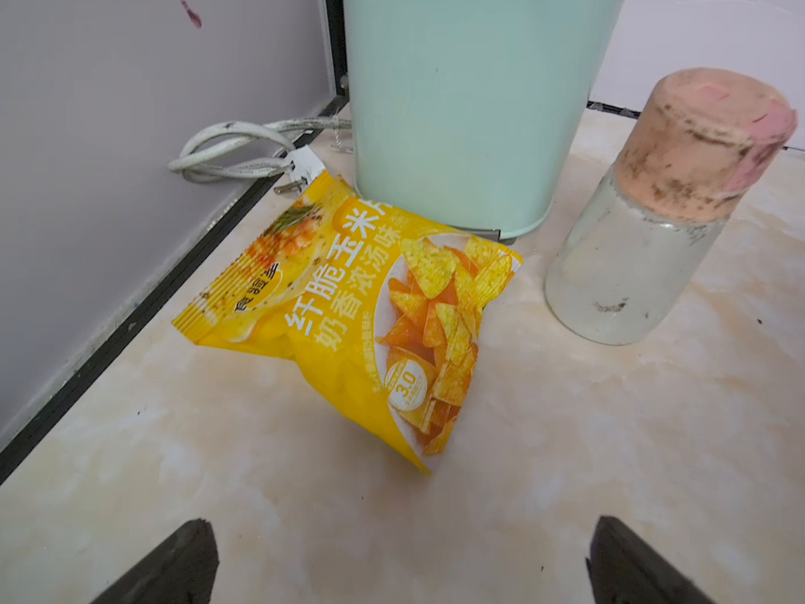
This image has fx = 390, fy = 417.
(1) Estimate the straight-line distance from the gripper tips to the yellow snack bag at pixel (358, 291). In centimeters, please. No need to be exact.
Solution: 11 centimeters
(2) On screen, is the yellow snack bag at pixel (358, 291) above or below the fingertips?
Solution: Above
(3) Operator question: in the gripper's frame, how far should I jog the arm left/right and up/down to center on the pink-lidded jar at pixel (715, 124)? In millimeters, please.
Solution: Right 108 millimeters, then up 84 millimeters
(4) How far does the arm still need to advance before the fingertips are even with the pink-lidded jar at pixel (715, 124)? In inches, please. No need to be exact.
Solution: 3 inches
